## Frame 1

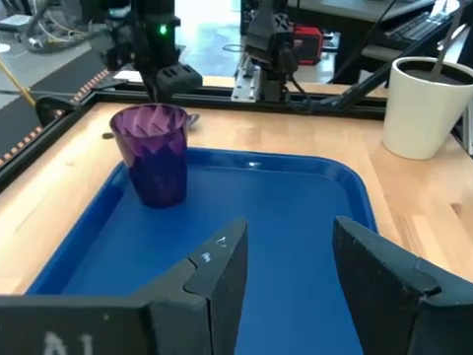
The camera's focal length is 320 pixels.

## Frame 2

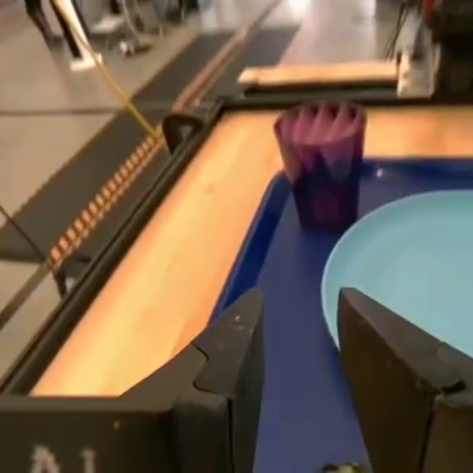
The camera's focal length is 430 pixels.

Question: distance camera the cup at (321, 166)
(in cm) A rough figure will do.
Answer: ~40 centimetres

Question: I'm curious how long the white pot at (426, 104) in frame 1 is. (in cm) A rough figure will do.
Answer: ~16 centimetres

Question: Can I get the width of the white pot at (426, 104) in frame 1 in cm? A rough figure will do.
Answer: ~11 centimetres

